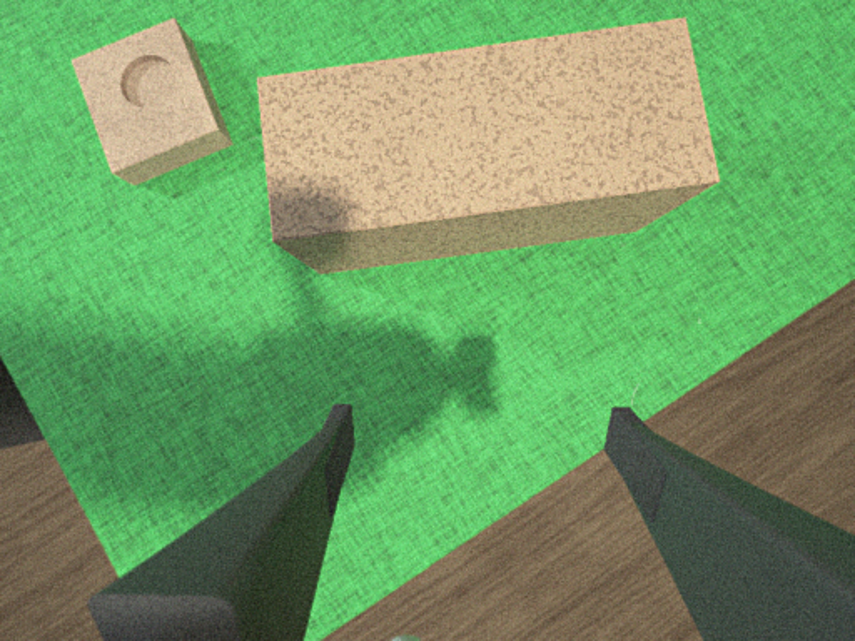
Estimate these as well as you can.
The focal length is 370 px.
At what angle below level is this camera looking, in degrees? 85
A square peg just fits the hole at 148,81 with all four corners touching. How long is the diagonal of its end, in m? 0.03
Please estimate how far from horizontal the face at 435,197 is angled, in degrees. 0
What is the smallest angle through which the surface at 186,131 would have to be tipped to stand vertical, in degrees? 89
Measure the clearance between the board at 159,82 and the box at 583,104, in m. 0.05
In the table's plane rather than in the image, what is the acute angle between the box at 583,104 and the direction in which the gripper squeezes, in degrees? 8
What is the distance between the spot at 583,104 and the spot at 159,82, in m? 0.24
